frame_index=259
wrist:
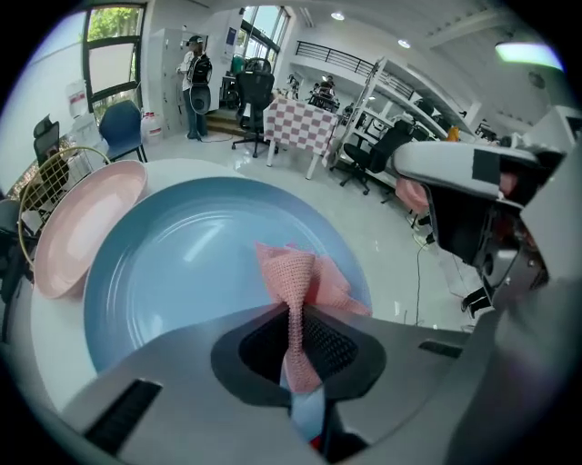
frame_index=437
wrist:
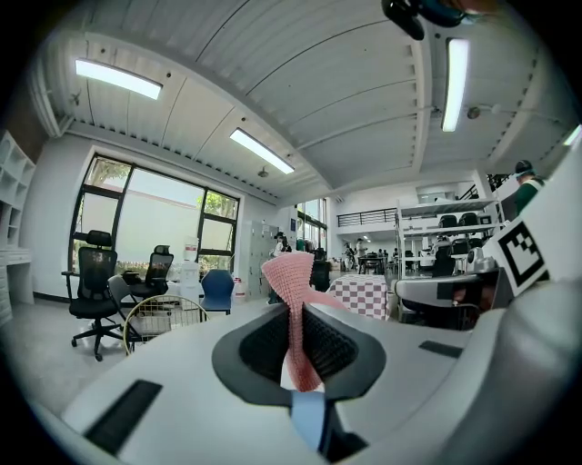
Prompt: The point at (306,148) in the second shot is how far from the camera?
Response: Roughly 2.07 m

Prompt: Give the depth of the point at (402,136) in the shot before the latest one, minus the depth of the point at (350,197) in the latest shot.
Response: -3.89 m

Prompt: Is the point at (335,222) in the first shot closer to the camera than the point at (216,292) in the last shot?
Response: Yes

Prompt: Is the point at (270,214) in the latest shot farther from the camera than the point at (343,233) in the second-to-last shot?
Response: Yes

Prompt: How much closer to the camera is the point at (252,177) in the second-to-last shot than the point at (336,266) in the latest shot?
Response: 3.97 m

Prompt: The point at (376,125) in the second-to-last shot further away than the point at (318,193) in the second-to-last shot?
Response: Yes

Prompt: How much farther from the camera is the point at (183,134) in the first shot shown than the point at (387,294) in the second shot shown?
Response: 0.38 m

